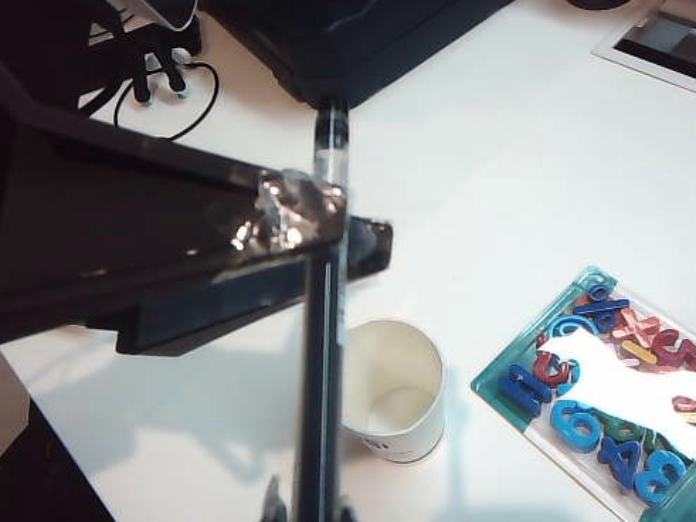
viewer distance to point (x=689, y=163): 49.5 centimeters
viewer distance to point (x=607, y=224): 48.2 centimeters
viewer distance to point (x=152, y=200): 13.0 centimeters
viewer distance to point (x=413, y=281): 49.6 centimeters
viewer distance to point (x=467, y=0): 62.1 centimeters
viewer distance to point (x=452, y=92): 60.7 centimeters
